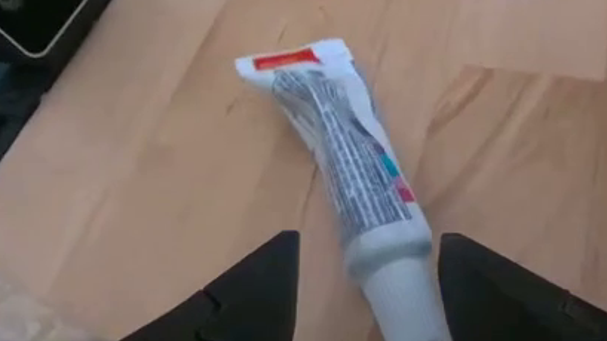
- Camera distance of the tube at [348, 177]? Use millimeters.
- 118 millimeters
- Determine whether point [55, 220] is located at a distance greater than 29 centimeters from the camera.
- no
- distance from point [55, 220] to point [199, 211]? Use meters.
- 0.050 meters
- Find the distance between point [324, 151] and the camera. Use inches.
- 5.0 inches
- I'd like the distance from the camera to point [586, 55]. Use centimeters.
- 13.9 centimeters
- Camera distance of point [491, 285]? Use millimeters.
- 77 millimeters
